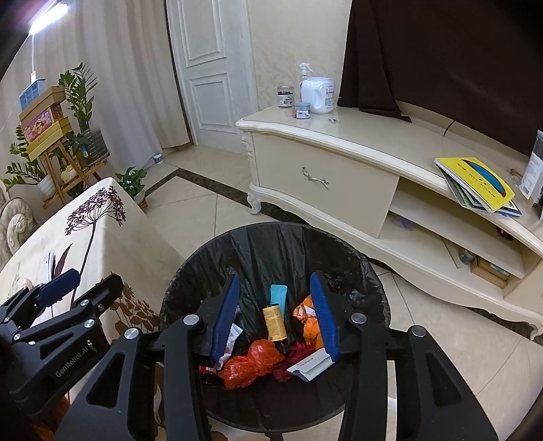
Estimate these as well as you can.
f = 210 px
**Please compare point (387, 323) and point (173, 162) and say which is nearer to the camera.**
point (387, 323)

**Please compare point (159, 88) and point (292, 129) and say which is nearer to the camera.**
point (292, 129)

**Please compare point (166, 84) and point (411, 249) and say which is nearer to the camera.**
point (411, 249)

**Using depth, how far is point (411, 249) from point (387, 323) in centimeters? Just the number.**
63.3

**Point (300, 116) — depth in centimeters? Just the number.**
72.2

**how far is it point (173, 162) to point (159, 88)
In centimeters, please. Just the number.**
78.1

